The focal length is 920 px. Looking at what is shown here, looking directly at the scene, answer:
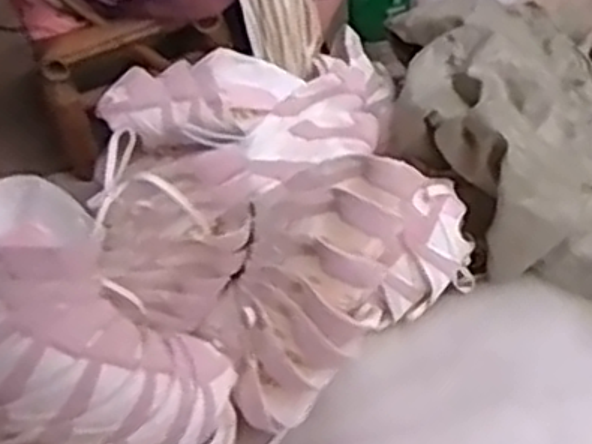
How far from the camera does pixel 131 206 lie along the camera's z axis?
1.052 metres

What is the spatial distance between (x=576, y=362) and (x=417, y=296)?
0.217 m

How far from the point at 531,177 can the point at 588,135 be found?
18.5cm

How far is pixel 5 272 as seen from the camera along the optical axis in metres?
0.970

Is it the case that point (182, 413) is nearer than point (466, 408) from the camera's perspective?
Yes

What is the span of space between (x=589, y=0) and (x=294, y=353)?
1.070m

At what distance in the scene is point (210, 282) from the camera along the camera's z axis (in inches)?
42.74

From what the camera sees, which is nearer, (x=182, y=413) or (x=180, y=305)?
(x=182, y=413)

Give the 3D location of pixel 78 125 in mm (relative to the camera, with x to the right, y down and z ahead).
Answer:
(-321, -146, 1456)

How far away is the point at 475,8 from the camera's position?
1.266 m

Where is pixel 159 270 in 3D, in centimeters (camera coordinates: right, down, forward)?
(-14.9, 5.4, 107.4)

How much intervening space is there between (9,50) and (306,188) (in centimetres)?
102.7

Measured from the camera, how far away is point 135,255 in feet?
3.515

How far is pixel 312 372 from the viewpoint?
3.485 ft

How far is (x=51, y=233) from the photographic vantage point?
1.082 metres

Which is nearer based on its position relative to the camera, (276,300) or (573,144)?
(276,300)

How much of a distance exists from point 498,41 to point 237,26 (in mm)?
464

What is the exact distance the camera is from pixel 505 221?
1.047 meters

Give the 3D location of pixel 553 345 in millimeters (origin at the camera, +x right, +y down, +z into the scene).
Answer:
(327, 157, 1139)

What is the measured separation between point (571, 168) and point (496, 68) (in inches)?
6.14

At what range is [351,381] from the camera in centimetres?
111.3
